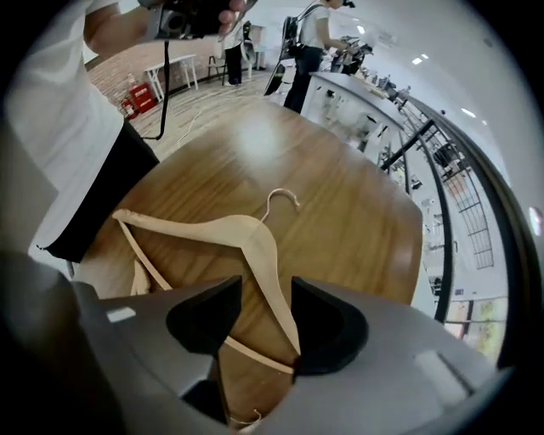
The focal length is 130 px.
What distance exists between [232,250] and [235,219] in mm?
43

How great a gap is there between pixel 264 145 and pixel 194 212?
0.611 ft

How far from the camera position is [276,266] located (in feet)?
0.533

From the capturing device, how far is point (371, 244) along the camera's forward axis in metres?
0.193

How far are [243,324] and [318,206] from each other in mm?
204

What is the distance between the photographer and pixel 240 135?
0.252 m

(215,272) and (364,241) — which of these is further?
(364,241)

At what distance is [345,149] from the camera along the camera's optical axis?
0.280 m

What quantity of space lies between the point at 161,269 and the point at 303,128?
15.97 inches

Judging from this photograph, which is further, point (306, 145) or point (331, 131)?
point (331, 131)

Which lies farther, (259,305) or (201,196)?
(201,196)

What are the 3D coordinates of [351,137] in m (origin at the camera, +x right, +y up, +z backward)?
(1.298, 1.210, -1.638)

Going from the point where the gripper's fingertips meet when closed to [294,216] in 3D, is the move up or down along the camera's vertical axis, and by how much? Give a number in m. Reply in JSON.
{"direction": "up", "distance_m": 0.049}

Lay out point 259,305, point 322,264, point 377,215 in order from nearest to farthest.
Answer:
1. point 259,305
2. point 322,264
3. point 377,215

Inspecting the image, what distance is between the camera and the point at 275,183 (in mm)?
211

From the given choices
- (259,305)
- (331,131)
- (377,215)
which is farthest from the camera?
(331,131)

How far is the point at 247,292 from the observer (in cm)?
14.4

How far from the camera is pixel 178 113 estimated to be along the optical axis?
1.383m

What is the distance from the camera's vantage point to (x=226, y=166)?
21.4 centimetres

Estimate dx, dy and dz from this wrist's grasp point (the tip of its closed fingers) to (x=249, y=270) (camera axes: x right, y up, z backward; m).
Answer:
(-0.018, -0.020, -0.048)

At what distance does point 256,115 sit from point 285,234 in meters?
0.321

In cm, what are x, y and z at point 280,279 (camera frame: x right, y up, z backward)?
(1.4, -8.6, -15.7)

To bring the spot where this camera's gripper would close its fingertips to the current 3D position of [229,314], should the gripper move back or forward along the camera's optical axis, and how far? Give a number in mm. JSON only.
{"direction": "back", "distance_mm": 33}

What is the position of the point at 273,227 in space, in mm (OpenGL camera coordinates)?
(6, -19, -182)

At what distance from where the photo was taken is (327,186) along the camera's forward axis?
0.737 ft

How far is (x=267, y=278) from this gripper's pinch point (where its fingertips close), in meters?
0.057

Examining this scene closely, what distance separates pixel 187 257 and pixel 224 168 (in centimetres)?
15.5
